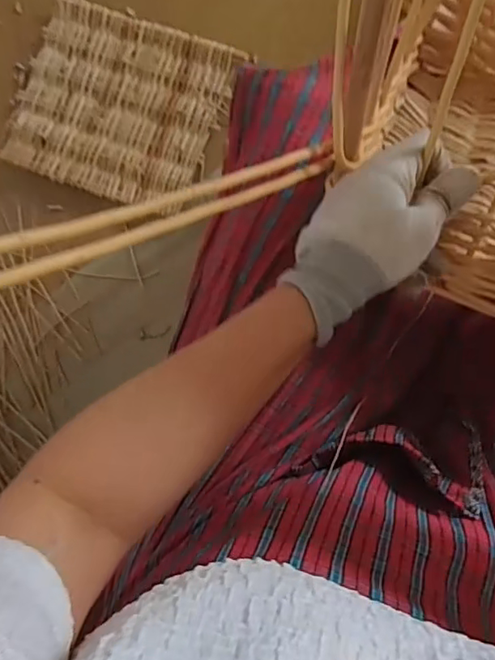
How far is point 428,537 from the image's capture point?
367 mm

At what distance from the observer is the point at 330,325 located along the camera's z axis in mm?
354

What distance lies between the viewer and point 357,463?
1.412 ft

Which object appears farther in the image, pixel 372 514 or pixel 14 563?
pixel 372 514

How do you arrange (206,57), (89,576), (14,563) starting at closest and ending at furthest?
(14,563)
(89,576)
(206,57)

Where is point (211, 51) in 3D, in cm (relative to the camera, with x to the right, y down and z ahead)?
(-5.3, -41.4, 84.3)

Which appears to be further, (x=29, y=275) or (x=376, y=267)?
(x=376, y=267)

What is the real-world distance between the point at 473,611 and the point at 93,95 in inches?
33.51

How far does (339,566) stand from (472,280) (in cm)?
24.5

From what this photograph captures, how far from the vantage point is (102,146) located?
87.0 centimetres

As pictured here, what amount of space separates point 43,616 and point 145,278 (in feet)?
2.246

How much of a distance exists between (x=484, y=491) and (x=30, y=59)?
890 mm

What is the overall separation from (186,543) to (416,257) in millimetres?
256

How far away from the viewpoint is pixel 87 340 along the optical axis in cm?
87.3

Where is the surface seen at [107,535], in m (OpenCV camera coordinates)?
(-0.080, 0.117, 0.310)

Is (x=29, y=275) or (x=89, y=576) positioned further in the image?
(x=89, y=576)

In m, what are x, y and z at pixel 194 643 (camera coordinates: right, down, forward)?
(-0.020, 0.119, 0.204)

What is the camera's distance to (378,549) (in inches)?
13.90

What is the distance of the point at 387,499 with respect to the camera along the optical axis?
1.347ft

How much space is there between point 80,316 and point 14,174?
0.242m

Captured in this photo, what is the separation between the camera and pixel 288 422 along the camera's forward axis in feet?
1.503

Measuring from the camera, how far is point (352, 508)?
385 mm

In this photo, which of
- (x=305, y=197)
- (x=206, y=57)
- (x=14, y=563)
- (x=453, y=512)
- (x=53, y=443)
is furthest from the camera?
(x=206, y=57)
